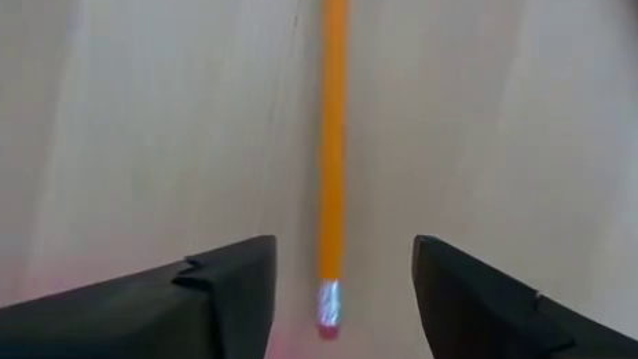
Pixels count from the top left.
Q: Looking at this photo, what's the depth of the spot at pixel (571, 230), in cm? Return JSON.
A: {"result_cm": 16.0}
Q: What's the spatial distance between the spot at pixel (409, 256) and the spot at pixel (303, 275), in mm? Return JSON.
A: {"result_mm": 37}
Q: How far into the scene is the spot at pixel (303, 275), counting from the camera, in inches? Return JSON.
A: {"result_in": 5.9}
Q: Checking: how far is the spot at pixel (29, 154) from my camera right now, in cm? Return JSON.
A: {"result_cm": 13.7}
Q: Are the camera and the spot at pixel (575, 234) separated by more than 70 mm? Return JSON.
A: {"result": true}
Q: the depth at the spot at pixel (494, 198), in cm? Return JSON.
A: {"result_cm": 15.5}
